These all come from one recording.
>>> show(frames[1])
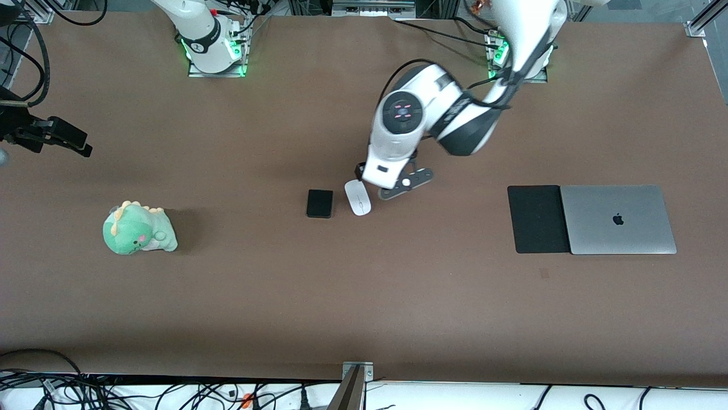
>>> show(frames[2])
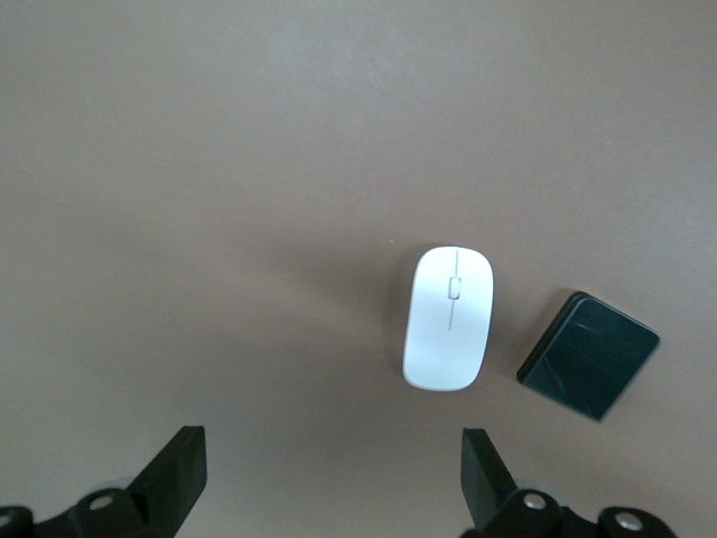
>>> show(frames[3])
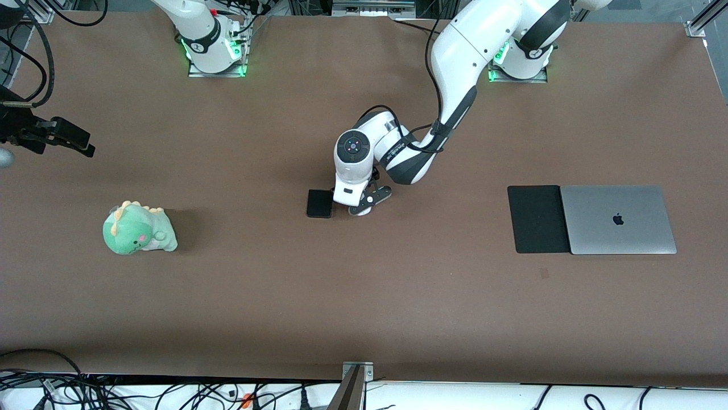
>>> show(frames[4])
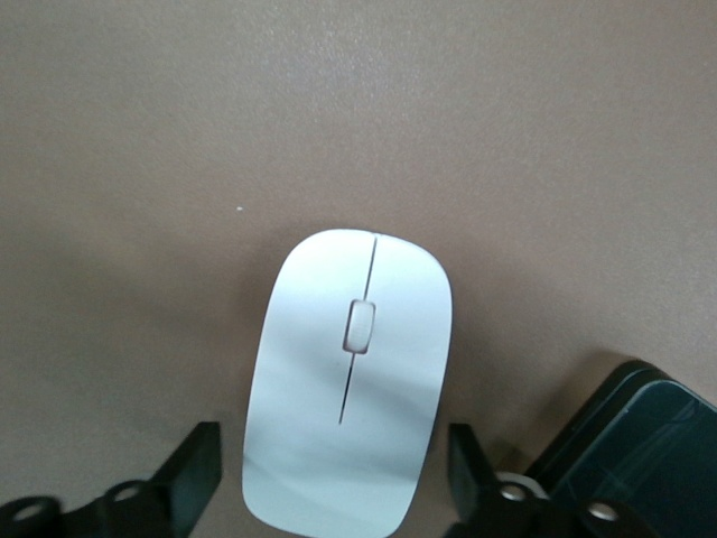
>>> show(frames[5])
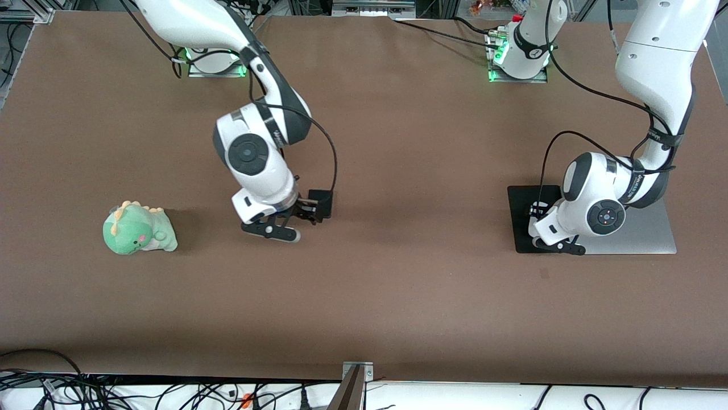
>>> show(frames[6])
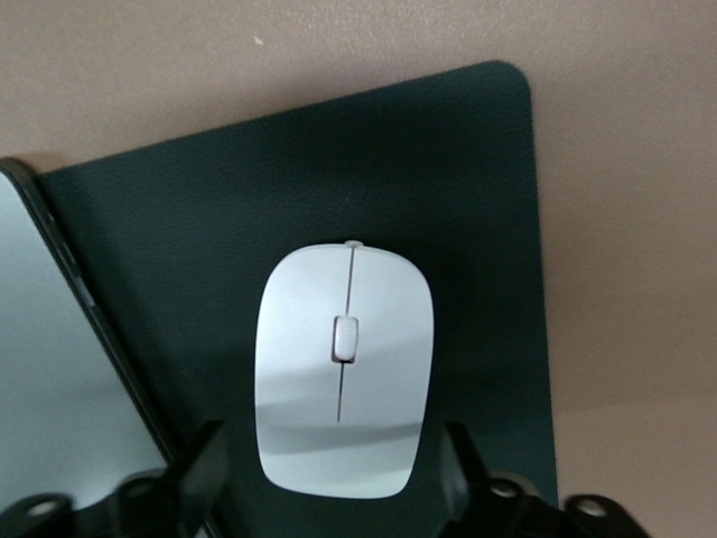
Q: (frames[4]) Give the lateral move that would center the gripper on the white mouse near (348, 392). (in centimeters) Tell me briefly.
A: For the white mouse near (348, 392): 0.6 cm right.
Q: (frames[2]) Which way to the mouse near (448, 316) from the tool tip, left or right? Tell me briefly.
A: Confirmed: right.
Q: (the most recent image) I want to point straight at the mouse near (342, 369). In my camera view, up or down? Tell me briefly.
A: Up in the wrist-cam view.
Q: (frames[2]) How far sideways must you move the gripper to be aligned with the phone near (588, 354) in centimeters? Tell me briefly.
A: Roughly 17.6 cm right.
